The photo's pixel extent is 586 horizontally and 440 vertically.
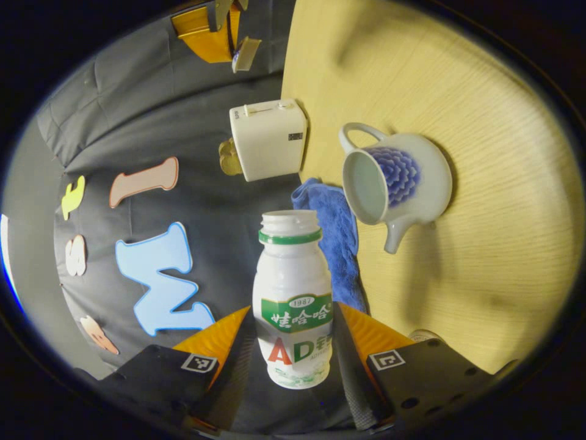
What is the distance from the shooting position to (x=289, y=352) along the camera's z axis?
0.332 feet

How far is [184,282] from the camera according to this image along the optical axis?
1.506 feet

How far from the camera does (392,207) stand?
11.5cm

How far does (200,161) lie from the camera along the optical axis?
605 millimetres

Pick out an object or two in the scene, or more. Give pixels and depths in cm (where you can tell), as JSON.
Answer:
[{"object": "cream toaster", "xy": [267, 140], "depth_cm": 41.6}, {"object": "green collar", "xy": [290, 239], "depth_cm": 10.2}, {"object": "pale wooden table", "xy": [478, 184]}, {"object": "crumpled blue cloth", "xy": [334, 239]}]

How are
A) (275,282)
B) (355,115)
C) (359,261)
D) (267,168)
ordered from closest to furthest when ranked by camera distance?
(275,282) < (355,115) < (359,261) < (267,168)

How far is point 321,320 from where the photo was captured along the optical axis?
0.104m

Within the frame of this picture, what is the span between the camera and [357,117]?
0.232m

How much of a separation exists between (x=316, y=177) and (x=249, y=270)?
0.327 meters

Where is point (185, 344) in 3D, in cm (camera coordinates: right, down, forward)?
(-5.8, 7.8, 7.3)

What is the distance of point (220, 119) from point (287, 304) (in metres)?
0.783

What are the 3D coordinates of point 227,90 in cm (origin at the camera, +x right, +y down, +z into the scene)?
(-22.4, -52.0, 50.7)

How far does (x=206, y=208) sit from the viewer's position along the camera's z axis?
54.3cm

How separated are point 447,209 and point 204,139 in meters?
0.783

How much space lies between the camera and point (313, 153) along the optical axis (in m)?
0.443

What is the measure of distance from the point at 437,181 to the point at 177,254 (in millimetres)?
601

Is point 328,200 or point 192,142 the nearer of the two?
point 328,200

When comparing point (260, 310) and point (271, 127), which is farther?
point (271, 127)
